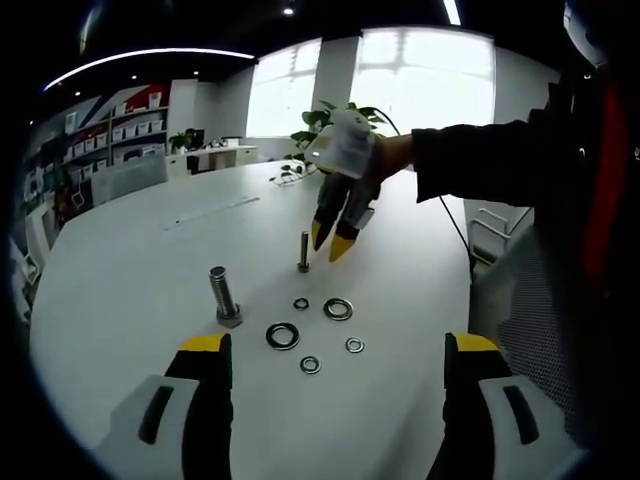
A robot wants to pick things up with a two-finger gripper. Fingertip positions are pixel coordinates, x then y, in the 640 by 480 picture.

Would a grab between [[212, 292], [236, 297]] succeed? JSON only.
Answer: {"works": true}

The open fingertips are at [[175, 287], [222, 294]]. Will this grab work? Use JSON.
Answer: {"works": false, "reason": "finger_hits_object"}

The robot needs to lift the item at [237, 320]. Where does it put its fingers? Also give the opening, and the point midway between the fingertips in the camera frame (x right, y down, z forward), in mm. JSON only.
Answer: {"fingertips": [[210, 295], [236, 298]], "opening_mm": 29, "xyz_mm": [-111, 54, 191]}

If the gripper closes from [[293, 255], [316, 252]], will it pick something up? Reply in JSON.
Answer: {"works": true}

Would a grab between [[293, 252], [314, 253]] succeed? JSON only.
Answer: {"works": true}

